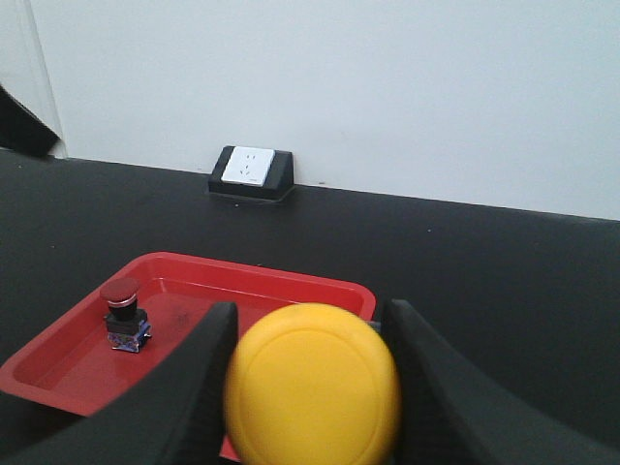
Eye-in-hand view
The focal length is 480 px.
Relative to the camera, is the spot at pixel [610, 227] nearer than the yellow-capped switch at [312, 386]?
nope
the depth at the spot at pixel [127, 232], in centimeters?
79.1 cm
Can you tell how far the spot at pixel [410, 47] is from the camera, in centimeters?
79.1 cm
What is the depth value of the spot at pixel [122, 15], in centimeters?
93.5 cm
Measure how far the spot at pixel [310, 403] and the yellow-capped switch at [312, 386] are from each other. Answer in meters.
0.003 m
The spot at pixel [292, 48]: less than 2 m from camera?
yep
